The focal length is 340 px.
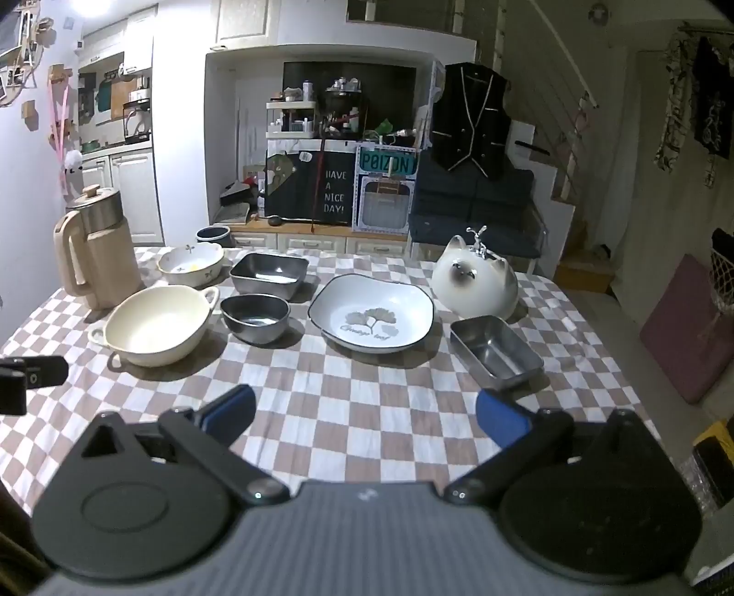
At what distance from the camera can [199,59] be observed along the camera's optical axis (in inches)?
60.32

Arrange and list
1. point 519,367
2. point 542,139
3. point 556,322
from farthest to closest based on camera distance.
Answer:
point 542,139
point 556,322
point 519,367

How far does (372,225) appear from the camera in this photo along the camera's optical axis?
2232 millimetres

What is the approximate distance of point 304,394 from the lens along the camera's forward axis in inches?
16.84

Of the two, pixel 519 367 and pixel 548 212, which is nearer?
pixel 519 367

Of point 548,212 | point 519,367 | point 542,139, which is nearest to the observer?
point 519,367

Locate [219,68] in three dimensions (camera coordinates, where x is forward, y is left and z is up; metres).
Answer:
(1.751, 1.019, 1.678)

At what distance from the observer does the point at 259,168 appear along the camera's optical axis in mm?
2429

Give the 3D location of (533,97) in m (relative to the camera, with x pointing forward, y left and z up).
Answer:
(1.684, -1.067, 1.379)

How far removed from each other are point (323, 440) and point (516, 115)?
87.18 inches

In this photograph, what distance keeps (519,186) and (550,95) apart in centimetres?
70.4

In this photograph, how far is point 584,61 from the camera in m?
1.53

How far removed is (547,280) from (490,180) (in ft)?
4.72

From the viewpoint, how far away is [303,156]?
2045mm

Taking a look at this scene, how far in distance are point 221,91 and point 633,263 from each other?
3.47 meters

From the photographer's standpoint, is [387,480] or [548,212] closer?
[387,480]

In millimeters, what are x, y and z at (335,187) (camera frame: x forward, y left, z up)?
(2136, 207, 818)

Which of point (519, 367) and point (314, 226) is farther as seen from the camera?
point (314, 226)

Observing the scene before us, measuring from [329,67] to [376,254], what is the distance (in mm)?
1430

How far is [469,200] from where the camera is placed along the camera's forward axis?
6.628 ft

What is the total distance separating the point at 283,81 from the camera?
2.02m

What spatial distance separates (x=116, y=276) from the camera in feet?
1.72

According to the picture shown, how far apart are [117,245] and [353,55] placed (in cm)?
210.2
